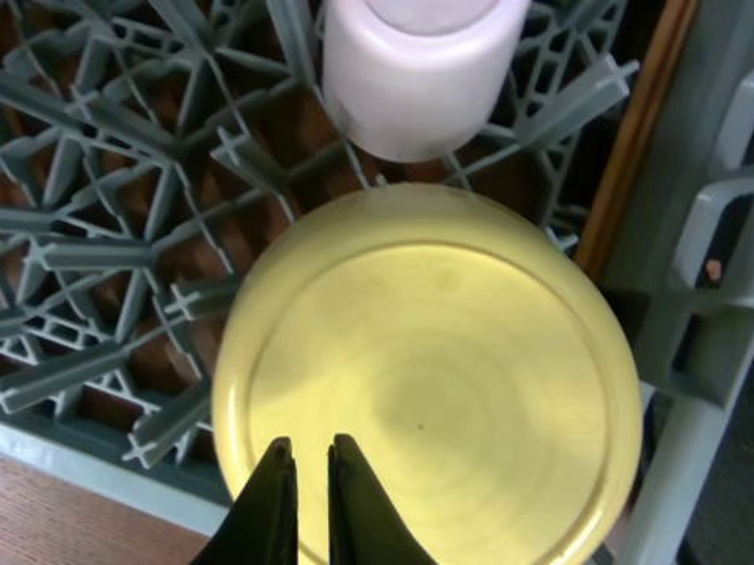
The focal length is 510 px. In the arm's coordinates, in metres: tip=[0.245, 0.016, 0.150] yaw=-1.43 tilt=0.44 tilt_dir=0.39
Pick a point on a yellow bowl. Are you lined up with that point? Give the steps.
Yellow bowl: pixel (426, 339)
Where the gripper would land: (327, 414)
Gap right in the picture ≈ 0.024 m
Gap up in the picture ≈ 0.019 m
Picture right, in the arm's axes = (cos(yaw), sin(yaw)) = (cos(-1.43), sin(-1.43)) = (0.140, -0.990)
Picture up, in the arm's axes = (-sin(yaw), cos(yaw)) = (0.990, 0.140)
Move = gap right × picture right + gap up × picture up = 0.024 × (0.140, -0.990) + 0.019 × (0.990, 0.140) = (0.022, -0.021) m
Target = tip + move = (0.245, 0.016) + (0.022, -0.021) = (0.267, -0.005) m
Distance to move = √(0.022² + (-0.021)²) = 0.030 m
Lined up (within 0.02 m)? 0.030 ≥ 0.02, so no
